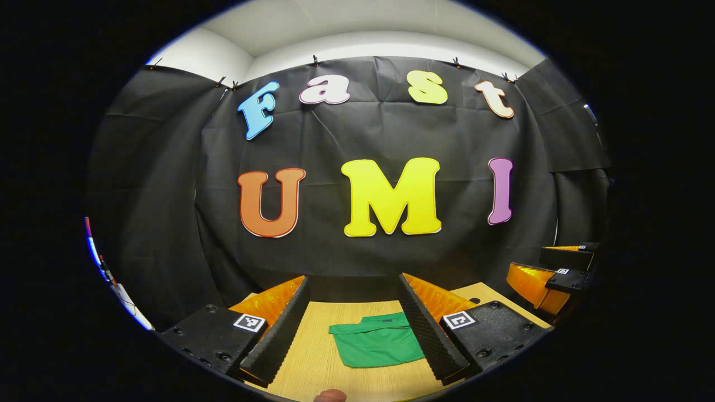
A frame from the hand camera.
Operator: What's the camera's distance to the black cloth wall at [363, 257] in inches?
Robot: around 22.6 inches
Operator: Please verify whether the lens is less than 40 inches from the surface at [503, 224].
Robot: yes
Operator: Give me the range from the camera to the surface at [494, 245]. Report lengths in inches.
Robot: around 22.7 inches
